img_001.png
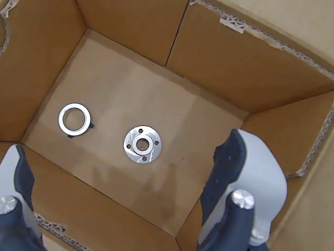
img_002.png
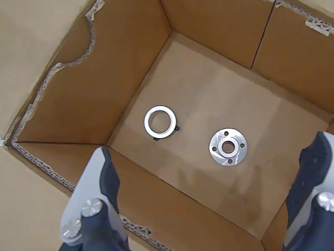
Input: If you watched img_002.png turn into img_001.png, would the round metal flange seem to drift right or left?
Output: Left.
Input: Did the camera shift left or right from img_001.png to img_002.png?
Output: Left.
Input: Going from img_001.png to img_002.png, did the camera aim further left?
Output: Yes.
